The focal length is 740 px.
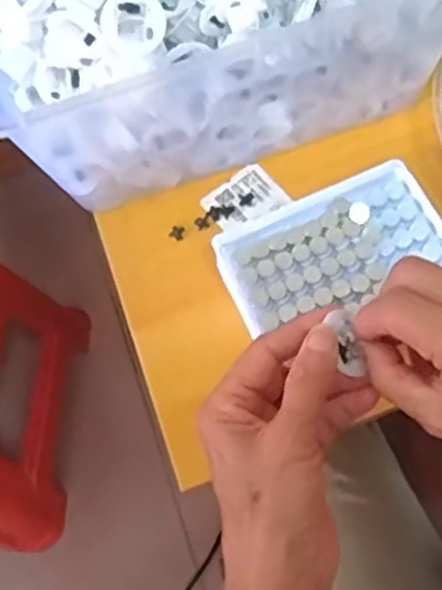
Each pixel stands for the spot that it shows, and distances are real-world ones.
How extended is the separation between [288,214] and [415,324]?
6.62 inches

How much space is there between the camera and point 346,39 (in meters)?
0.397

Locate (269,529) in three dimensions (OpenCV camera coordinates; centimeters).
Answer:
(2.0, 9.3, 30.2)

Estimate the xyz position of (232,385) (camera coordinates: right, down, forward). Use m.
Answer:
(0.006, 0.041, 0.346)

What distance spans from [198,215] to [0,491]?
0.424 meters

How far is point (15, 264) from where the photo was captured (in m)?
1.105

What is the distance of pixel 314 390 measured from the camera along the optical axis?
32.8 cm

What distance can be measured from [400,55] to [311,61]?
7.0cm

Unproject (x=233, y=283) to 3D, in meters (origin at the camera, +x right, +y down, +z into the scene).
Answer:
(0.008, -0.008, 0.449)

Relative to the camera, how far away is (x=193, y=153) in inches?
18.48

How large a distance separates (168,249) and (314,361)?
18.4 centimetres

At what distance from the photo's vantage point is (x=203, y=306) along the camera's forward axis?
47.6 cm

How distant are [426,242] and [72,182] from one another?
21.8 centimetres

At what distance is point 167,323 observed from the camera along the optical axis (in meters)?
0.469

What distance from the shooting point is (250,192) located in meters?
0.498

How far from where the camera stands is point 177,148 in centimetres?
45.6

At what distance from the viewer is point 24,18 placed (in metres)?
0.416

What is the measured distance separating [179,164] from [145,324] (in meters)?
0.105
